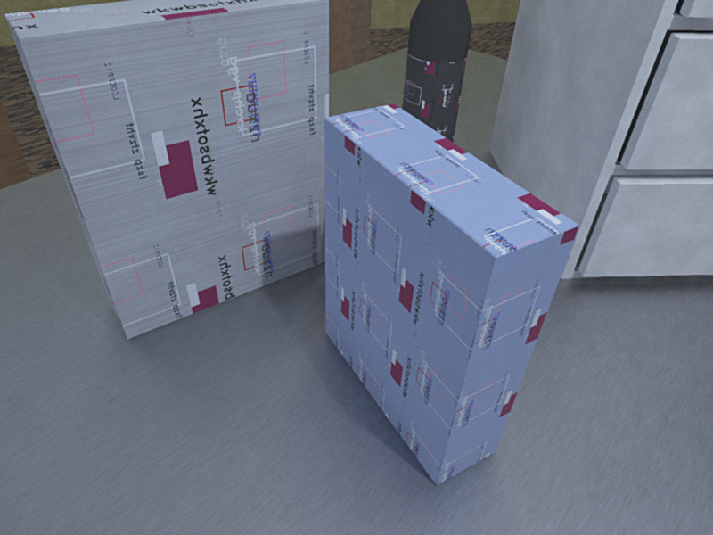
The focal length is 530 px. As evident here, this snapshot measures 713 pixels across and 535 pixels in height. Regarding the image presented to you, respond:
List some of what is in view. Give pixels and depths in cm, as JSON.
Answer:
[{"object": "box", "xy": [186, 142], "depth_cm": 40.7}]

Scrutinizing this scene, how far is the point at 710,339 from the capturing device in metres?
0.50

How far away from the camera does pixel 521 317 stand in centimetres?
29.5

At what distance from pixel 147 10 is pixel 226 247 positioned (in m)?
0.20

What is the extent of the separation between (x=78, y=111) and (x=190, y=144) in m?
0.08

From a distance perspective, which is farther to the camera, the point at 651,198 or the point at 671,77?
the point at 651,198

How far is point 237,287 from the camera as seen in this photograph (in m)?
0.52

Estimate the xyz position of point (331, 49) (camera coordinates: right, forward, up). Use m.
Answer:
(-0.120, 2.581, 1.071)

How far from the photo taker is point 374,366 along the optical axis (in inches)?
16.32

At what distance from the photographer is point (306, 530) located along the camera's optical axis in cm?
35.4

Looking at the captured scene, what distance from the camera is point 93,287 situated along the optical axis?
0.53 m

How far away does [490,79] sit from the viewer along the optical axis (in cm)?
102.3

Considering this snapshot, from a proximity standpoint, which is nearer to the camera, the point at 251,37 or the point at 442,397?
the point at 442,397

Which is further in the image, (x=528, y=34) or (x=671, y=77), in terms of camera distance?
(x=528, y=34)

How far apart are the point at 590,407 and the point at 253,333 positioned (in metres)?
0.30

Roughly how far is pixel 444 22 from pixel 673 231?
0.34 metres

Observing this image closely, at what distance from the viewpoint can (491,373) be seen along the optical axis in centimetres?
31.7

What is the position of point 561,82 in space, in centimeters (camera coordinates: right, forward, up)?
(21.8, 55.7, 19.6)
